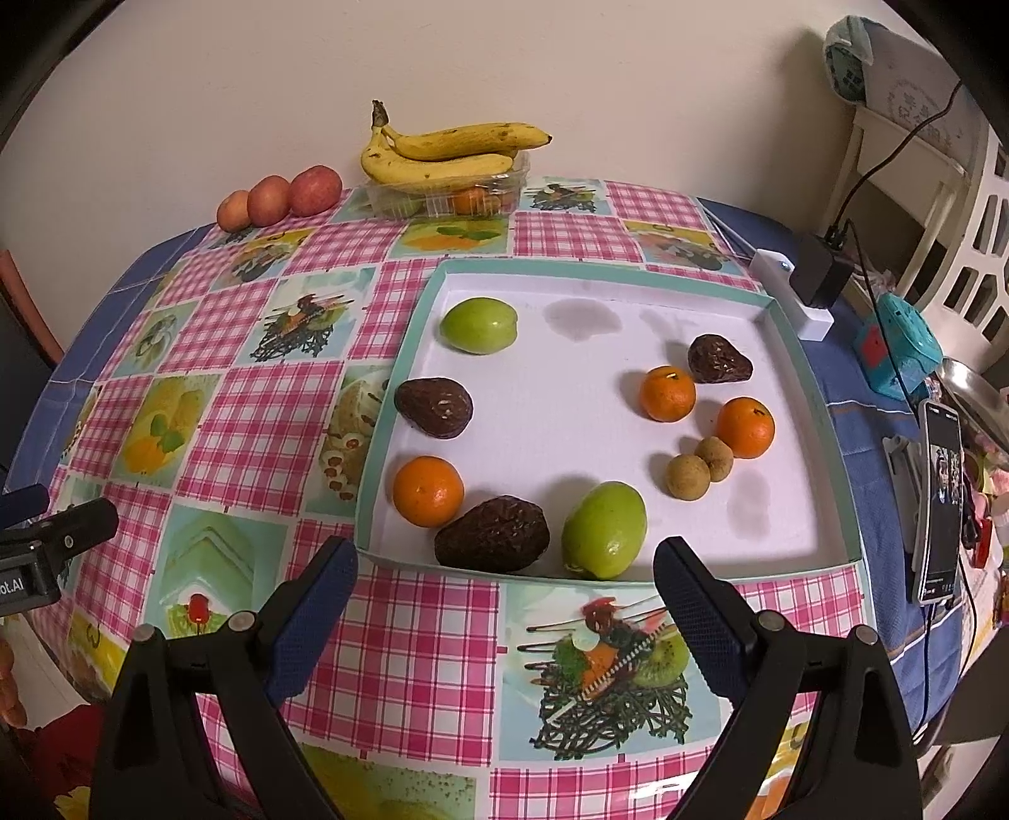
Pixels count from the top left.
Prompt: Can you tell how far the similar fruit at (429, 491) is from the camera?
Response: Around 0.183 metres.

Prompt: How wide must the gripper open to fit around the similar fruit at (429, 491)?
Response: Just about 0.036 metres.

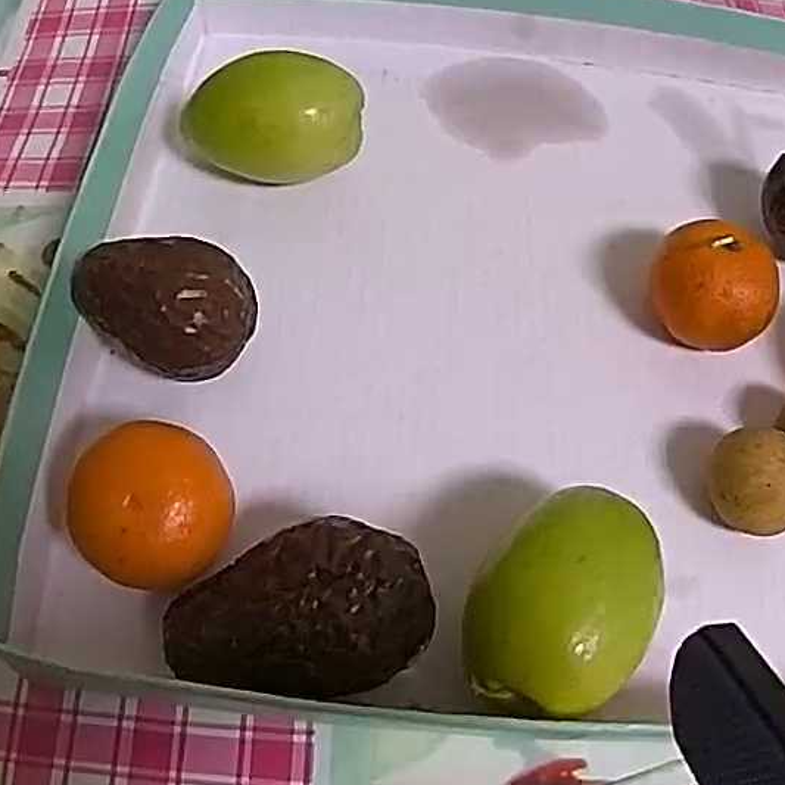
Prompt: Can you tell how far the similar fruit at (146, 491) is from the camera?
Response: Around 0.182 metres.

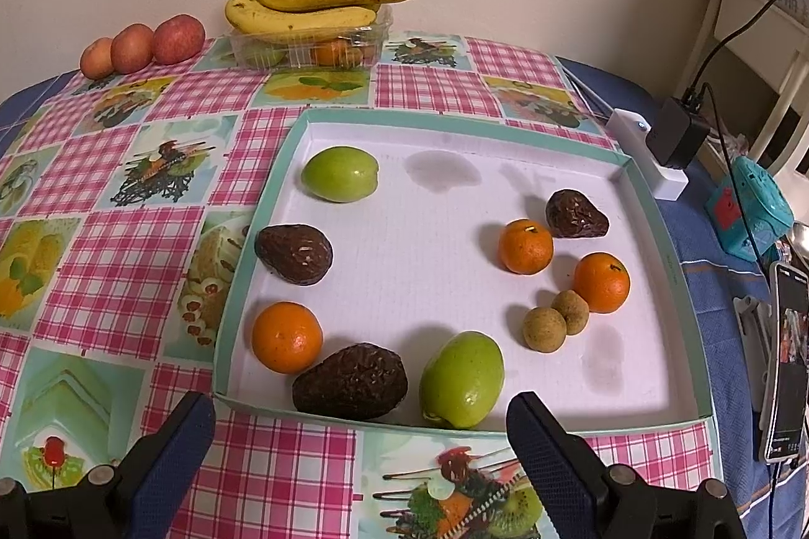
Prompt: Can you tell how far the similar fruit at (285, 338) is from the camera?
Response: Around 0.181 metres.

